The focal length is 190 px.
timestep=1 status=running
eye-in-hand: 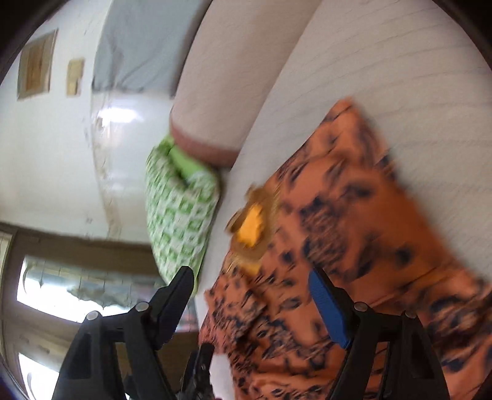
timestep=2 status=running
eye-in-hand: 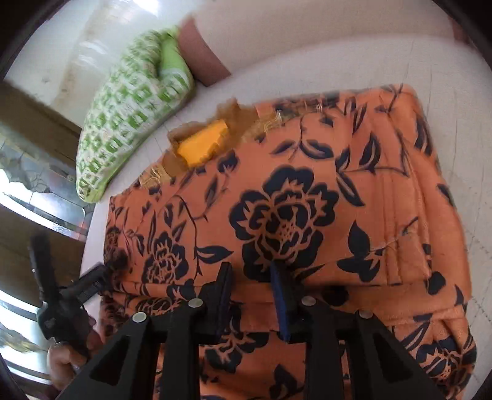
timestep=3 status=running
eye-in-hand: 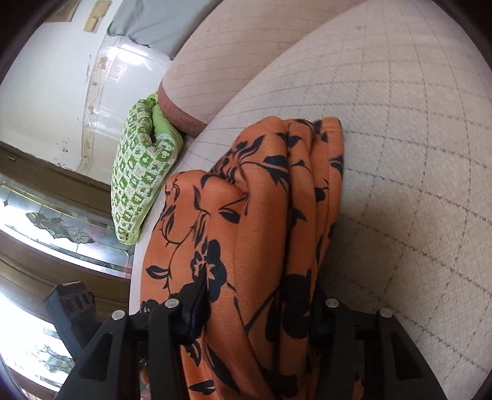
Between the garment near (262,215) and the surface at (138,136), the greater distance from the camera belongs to the surface at (138,136).
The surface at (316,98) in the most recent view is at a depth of 6.5 in.
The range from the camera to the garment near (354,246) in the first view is 4.9 in.
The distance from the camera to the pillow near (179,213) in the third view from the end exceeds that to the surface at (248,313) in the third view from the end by 8.6 in.
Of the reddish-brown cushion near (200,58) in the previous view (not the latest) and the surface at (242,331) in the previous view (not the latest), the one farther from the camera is the reddish-brown cushion near (200,58) in the previous view (not the latest).
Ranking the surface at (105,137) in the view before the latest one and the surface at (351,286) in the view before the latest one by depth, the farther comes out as the surface at (105,137) in the view before the latest one.
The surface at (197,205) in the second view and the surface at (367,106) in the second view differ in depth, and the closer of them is the surface at (367,106) in the second view.
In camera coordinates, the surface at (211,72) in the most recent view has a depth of 14.3 in.
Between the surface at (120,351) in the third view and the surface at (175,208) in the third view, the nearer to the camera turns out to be the surface at (120,351) in the third view.
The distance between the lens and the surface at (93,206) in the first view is 35.4 in.
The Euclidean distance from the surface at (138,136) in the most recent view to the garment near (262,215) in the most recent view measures 22.0 in.
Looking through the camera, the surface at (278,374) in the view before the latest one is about 3.6 in away.
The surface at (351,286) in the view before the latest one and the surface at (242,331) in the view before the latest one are 3.2 in apart.
